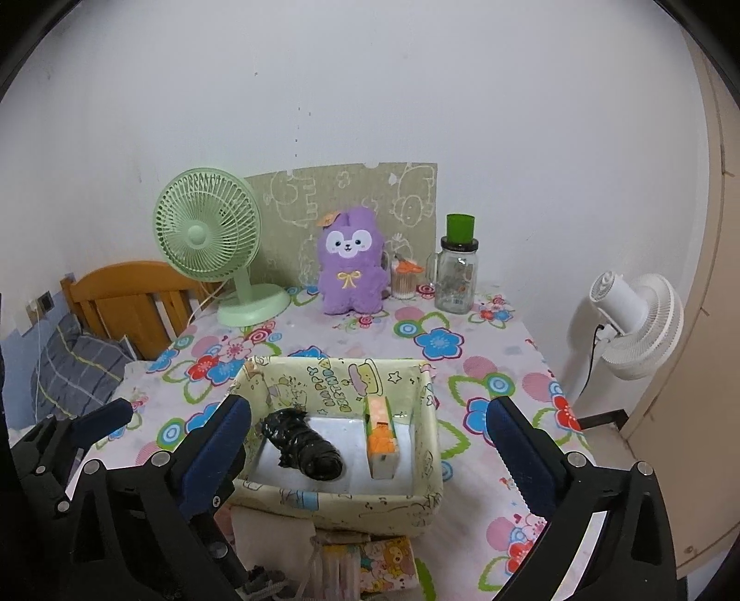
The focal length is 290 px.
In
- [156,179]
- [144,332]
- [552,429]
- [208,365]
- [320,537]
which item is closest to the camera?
[320,537]

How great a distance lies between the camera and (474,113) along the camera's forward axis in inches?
18.08

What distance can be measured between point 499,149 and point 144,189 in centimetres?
92.3

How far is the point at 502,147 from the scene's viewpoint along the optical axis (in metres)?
0.49

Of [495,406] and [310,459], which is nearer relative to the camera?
[495,406]

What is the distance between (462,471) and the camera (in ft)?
0.86

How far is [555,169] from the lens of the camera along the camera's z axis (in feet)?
1.61

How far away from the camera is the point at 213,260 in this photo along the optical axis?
435mm

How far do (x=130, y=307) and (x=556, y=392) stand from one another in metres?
1.17

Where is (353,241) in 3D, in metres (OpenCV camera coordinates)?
(-0.029, -0.147, 0.543)

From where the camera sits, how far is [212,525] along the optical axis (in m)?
0.06

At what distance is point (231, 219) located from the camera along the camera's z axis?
16.00 inches

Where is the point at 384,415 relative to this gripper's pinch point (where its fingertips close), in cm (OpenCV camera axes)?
(1.5, 5.9, 13.4)

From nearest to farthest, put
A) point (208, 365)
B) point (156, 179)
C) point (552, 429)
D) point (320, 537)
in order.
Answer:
point (320, 537) → point (552, 429) → point (208, 365) → point (156, 179)

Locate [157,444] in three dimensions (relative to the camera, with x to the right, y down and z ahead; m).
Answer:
(-0.290, 0.177, 0.284)

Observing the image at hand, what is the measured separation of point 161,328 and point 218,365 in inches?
22.36

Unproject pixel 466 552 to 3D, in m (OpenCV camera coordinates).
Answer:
(0.090, 0.214, 0.181)

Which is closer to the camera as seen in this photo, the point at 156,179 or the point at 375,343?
the point at 375,343

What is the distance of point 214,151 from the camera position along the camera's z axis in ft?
1.72

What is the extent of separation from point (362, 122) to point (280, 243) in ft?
1.11

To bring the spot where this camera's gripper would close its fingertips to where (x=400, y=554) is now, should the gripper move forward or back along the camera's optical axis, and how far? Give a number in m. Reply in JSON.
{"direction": "forward", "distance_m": 0.044}

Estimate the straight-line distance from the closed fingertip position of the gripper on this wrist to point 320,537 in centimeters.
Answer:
17.0

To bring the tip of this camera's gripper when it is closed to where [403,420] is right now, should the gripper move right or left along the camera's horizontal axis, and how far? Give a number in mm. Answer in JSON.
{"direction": "right", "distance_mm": 40}

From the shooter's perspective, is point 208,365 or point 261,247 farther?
point 261,247

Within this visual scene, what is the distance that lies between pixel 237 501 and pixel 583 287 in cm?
87.4

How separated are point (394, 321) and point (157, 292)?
0.72 meters

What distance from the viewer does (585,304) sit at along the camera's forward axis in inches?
25.73
